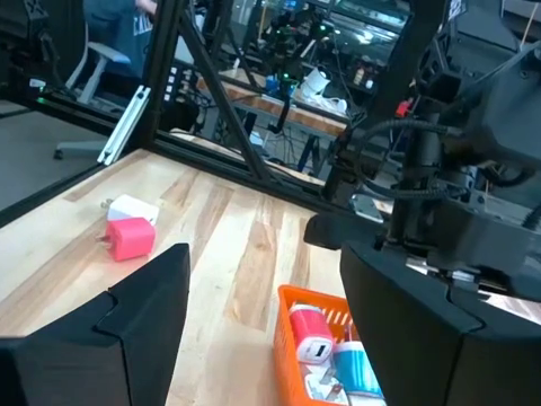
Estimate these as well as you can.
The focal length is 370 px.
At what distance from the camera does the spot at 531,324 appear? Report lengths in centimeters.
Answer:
About 7 centimeters from the camera.
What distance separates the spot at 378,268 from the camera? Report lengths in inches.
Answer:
About 3 inches from the camera.
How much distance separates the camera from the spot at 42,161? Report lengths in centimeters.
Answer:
It's 207 centimeters away.
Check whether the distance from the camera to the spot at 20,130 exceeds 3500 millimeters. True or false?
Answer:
False.
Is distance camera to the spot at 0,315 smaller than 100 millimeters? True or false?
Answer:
False.
